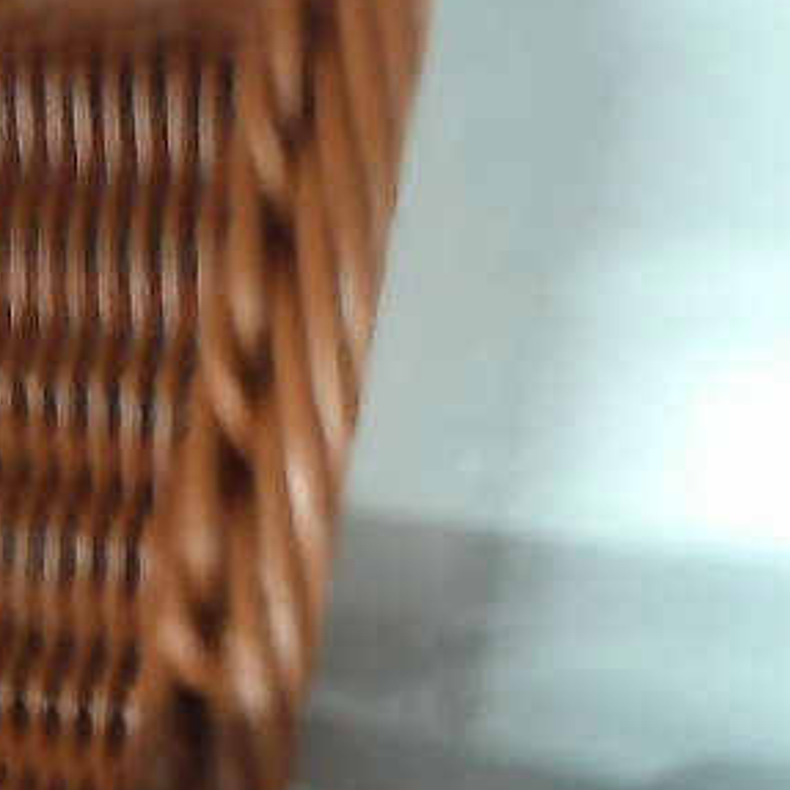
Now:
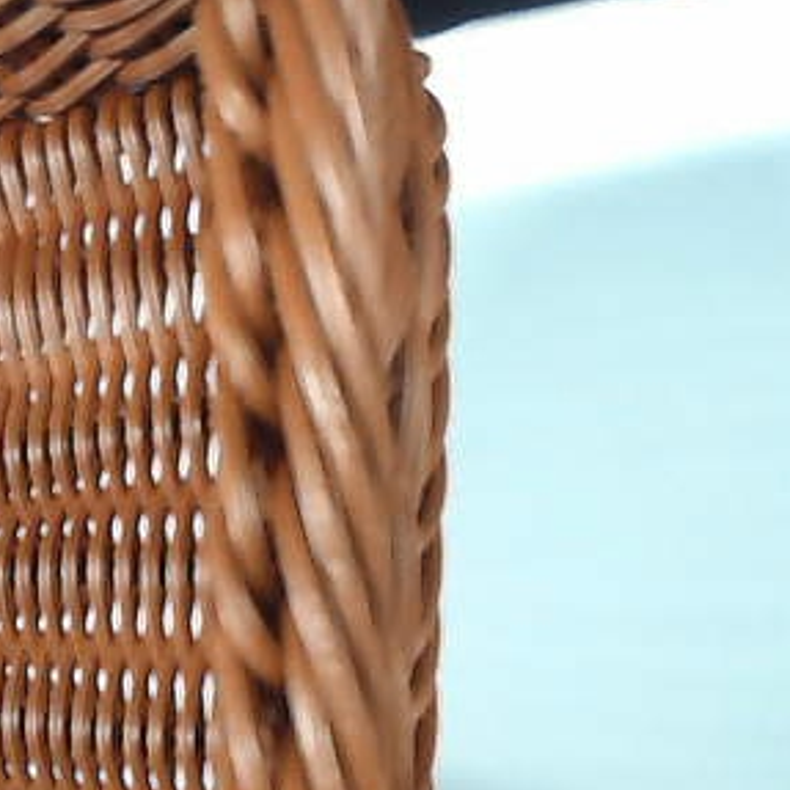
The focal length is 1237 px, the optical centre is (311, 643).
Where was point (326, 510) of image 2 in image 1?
moved
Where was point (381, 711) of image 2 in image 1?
moved
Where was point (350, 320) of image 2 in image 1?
moved
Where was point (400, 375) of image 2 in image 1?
moved
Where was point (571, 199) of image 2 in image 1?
out of view
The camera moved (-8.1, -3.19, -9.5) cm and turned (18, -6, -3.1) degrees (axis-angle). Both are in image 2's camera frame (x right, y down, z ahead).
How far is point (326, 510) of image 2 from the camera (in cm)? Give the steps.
Match in image 1: it moved, so can't triangulate
Depth: about 10.0 cm
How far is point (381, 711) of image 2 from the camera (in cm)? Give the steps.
Match in image 1: it moved, so can't triangulate
Depth: about 10.3 cm
